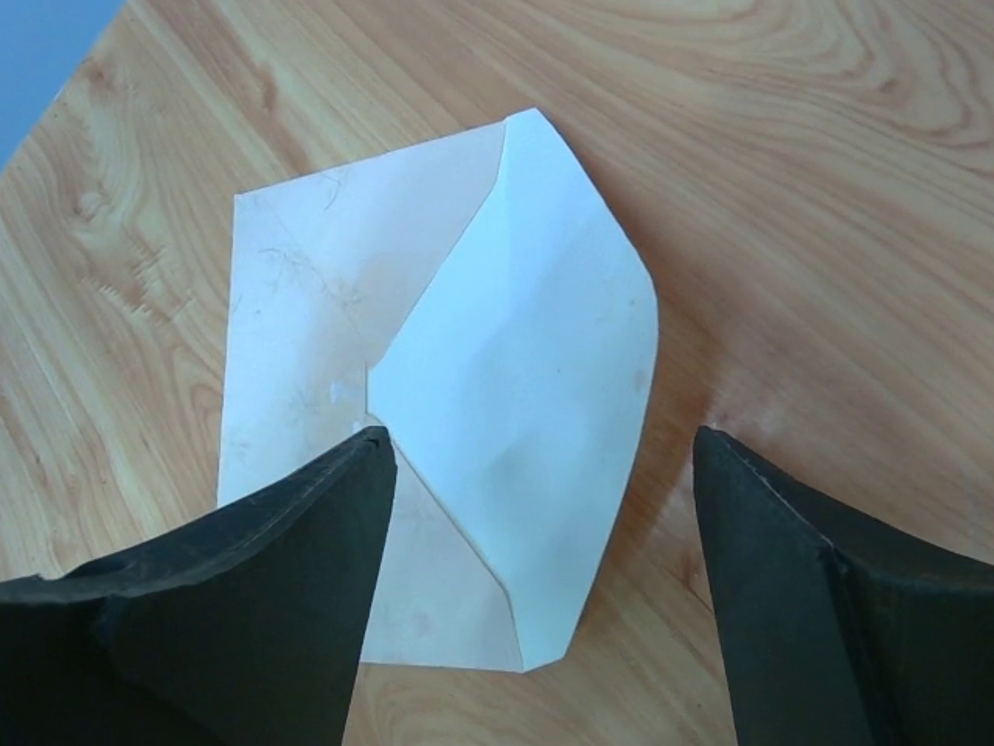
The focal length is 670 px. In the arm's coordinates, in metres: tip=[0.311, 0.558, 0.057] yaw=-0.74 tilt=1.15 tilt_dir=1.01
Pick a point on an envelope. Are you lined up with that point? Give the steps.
Envelope: at (444, 303)
Spot straight below the gripper: (566, 463)
Offset right in the picture: about -0.039 m
Offset up in the picture: about 0.051 m
Picture right, in the arm's axes = (cos(yaw), sin(yaw)) = (cos(-0.74), sin(-0.74)) = (0.738, -0.674)
Picture up, in the arm's axes = (-sin(yaw), cos(yaw)) = (0.674, 0.738)
Move = offset right * picture right + offset up * picture up = -0.039 * (0.738, -0.674) + 0.051 * (0.674, 0.738) = (0.006, 0.064) m
New position = tip + move = (0.311, 0.558) + (0.006, 0.064) = (0.317, 0.622) m
Distance to move = sqrt(0.006^2 + 0.064^2) = 0.064 m
Lined up (within 0.02 m)? 0.064 >= 0.02, so no
